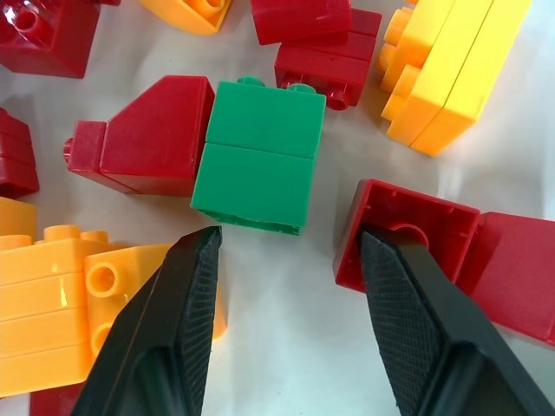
Along the viewing direction, how far away is the red studded brick located at (325, 61)? (in centimeters)

The camera sees the red studded brick located at (325, 61) at a depth of 10.5 centimetres.

Locate the red hollow brick and estimate the distance from the camera (centimeters).

(404, 238), 9.2 centimetres

Which of these two is further from the camera: pixel (547, 153), pixel (50, 286)?

Of the pair pixel (547, 153) and pixel (50, 286), the one farther out is pixel (547, 153).

Point to a red sloped brick.

(143, 136)

From where this photo was taken, how far away is pixel (543, 234)? (in centimeters)

The z-distance from the camera to pixel (543, 234) is 8.5 centimetres.

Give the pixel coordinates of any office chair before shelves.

The camera can't see the office chair before shelves from here.

